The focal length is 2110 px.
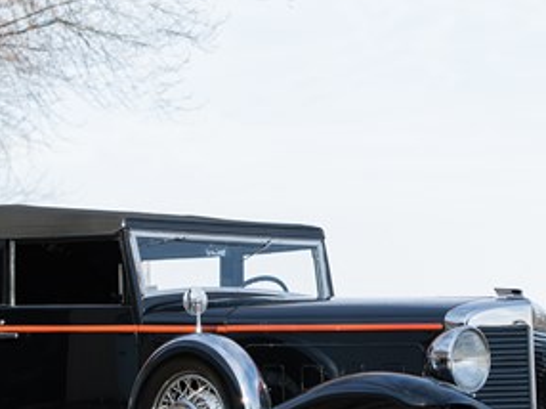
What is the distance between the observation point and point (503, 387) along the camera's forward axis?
10480mm

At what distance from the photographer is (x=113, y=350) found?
1106cm

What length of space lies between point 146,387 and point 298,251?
6.61 feet

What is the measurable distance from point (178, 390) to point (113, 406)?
1.69 ft

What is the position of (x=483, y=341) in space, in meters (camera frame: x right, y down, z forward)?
(1.03, 0.66, 10.24)

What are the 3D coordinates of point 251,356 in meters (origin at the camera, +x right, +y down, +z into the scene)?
(-0.11, 0.78, 10.82)

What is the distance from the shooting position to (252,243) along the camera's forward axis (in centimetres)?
1215

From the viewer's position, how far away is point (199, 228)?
11.7m

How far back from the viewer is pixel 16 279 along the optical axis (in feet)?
38.1

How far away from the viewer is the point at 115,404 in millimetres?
10939

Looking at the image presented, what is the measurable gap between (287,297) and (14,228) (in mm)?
1575

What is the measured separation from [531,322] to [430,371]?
666mm

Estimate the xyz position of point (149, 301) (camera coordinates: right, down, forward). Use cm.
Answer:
(-65, 51, 1117)

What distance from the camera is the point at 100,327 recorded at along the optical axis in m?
11.1

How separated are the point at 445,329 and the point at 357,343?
1.61 ft

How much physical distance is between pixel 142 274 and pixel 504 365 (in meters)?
2.05

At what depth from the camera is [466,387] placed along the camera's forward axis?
10184 millimetres

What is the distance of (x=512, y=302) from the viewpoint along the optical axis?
416 inches
